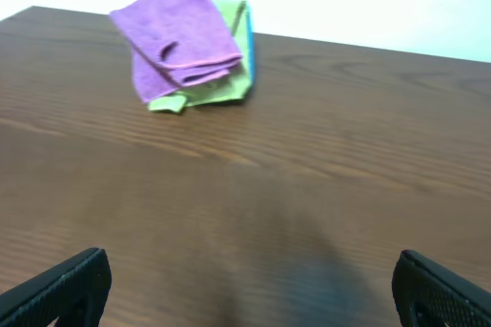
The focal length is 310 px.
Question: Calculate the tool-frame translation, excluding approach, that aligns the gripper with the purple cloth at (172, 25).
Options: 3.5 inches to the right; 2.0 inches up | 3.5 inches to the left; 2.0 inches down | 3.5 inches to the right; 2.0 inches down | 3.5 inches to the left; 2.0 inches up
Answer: 3.5 inches to the left; 2.0 inches up

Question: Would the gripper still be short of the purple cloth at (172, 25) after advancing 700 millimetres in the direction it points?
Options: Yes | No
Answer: No

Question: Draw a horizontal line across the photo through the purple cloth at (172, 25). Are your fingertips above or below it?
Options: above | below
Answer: below

